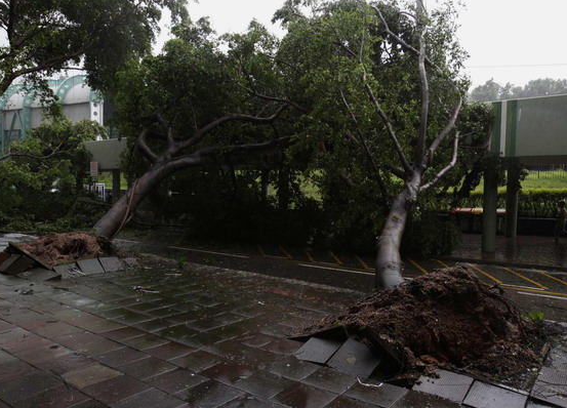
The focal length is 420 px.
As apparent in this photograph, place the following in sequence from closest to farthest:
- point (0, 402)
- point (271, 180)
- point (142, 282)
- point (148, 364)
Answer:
point (0, 402) → point (148, 364) → point (142, 282) → point (271, 180)

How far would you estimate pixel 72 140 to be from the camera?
24.7 meters

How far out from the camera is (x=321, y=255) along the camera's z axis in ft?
44.7

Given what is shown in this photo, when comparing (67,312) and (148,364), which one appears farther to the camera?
(67,312)

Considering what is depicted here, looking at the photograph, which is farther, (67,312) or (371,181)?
(371,181)

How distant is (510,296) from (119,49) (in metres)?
12.2

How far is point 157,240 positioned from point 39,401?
14419mm

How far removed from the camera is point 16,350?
3963mm

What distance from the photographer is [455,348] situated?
157 inches

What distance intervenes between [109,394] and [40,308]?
117 inches

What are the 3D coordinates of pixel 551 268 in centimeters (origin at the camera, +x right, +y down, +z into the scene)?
(723, 173, 1124)

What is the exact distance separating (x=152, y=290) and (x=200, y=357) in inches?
120

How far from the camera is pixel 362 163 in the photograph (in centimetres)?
1038

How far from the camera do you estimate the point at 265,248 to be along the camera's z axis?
15.1 meters

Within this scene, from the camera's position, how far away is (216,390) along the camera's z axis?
3253 millimetres

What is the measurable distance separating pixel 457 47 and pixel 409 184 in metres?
4.90

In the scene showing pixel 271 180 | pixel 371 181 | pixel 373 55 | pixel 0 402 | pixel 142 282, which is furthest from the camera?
pixel 271 180

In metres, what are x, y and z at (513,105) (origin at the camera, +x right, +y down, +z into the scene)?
(7.06, -3.04, 12.79)

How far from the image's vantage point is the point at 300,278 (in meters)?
9.91

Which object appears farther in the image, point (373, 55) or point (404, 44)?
point (373, 55)

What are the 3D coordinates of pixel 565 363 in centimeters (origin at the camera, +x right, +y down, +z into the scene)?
(264, 149, 389)

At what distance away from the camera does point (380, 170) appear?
10.5 m

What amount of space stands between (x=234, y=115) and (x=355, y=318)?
9955 mm
